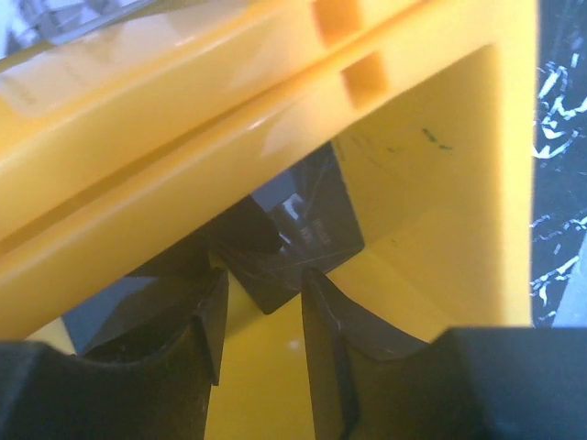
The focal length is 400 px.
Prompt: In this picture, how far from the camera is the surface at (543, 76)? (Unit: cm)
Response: approximately 19.3 cm

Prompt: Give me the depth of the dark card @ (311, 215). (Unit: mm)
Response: approximately 161 mm

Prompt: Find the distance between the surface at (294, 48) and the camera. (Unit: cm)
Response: approximately 6.2 cm

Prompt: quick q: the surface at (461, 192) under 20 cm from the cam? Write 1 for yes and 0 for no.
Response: 1

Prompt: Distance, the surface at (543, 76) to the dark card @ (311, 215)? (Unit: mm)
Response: approximately 132 mm

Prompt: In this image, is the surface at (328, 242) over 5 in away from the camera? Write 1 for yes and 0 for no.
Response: 1

